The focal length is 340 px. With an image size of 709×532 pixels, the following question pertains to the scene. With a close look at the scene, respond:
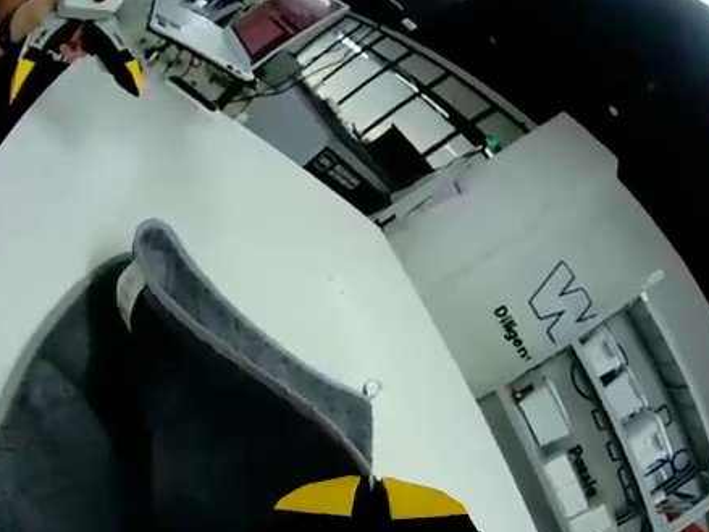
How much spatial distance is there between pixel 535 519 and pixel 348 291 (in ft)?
8.019

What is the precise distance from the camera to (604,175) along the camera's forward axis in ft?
7.469

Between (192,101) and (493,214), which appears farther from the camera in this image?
(493,214)

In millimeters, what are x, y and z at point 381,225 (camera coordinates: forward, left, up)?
(2919, -233, 348)

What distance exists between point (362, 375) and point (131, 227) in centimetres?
38.6

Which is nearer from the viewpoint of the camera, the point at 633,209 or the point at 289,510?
the point at 289,510

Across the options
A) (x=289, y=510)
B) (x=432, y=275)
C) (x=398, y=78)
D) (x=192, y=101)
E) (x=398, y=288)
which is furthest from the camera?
(x=398, y=78)

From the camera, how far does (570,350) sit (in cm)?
215.8

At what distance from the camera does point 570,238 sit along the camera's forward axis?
2.379m

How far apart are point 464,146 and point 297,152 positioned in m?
2.289

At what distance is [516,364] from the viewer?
7.776ft

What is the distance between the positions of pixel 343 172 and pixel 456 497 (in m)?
2.407

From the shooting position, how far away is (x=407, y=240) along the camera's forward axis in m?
2.997

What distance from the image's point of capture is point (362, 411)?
0.389 metres

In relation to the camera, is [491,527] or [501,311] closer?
[491,527]

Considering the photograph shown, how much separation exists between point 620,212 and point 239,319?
3000 millimetres

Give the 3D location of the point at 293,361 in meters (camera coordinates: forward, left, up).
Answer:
(0.360, 0.068, -0.103)

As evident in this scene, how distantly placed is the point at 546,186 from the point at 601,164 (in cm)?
58.9

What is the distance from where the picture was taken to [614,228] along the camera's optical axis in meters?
2.197

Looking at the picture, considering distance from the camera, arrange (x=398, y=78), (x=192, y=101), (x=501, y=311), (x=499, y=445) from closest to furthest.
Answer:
(x=192, y=101) < (x=499, y=445) < (x=501, y=311) < (x=398, y=78)

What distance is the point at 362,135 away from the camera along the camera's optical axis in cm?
470.4

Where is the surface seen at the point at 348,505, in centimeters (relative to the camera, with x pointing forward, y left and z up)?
(7.6, 0.2, -6.4)

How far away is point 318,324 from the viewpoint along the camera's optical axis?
503mm
